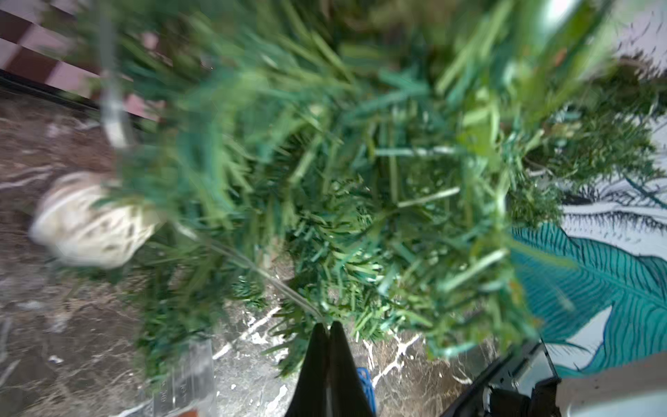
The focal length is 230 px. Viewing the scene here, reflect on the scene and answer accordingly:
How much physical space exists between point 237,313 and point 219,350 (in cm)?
3.9

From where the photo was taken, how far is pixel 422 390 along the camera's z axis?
1.277ft

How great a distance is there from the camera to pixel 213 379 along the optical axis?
25.7cm

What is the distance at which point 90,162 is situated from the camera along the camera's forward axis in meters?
0.263

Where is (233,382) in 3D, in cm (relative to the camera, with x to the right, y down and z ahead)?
(-10.6, 19.1, 26.5)

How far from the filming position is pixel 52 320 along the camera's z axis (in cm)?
21.3

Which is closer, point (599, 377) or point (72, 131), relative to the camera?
point (72, 131)

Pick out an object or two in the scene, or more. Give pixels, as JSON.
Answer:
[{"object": "woven ball", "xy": [90, 219]}, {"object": "string light", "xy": [253, 267]}]

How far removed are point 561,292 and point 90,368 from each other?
2.900 ft

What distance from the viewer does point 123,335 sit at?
0.233 m

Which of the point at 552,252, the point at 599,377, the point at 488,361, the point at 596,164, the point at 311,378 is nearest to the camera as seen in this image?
the point at 311,378

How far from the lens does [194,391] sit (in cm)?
24.7

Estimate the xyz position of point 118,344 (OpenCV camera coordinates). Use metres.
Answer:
(-0.206, 0.131, 0.230)

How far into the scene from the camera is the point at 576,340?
0.566 m

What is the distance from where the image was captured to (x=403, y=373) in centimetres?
38.0

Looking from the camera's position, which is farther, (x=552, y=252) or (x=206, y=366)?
(x=552, y=252)

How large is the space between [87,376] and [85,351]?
0.064 feet

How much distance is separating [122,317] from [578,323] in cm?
88.8
